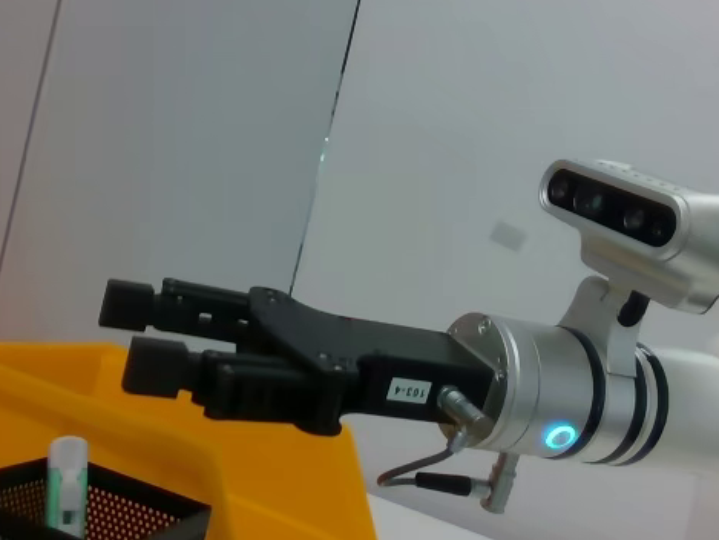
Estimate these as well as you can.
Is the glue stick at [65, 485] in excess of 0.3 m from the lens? yes
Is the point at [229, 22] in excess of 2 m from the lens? no
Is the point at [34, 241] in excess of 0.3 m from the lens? yes
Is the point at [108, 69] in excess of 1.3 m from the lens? no
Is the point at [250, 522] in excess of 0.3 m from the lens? yes
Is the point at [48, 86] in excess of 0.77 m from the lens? no
